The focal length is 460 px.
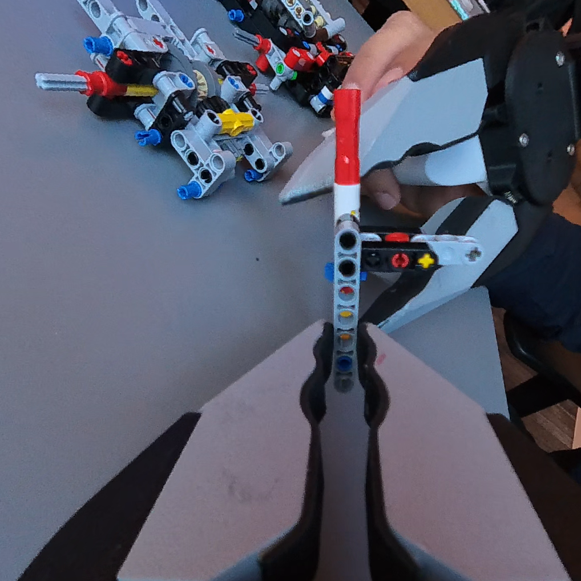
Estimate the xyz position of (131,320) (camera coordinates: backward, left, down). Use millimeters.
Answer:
(-158, 50, 12)

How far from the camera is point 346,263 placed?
5.10 inches

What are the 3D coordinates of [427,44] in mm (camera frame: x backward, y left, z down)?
(-225, -65, -107)

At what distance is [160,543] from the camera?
0.067 meters

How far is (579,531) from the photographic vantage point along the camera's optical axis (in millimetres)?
60

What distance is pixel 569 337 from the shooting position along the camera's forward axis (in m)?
0.396

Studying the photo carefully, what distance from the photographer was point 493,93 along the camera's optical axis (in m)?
0.207

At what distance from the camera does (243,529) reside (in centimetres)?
6.7

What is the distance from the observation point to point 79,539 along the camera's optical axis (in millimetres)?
69

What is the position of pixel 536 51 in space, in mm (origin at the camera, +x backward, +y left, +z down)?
(-205, -107, -98)

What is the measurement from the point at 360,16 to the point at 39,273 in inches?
18.91

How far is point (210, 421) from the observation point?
0.302ft

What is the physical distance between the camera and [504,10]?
94.7cm
